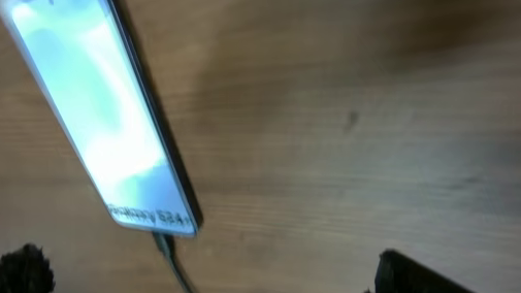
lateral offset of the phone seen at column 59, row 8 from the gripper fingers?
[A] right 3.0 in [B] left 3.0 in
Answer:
[B] left 3.0 in
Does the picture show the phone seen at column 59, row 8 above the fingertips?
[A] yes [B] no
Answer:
[A] yes
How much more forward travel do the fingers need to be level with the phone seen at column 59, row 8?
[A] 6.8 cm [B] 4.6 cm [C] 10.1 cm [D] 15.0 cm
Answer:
[C] 10.1 cm
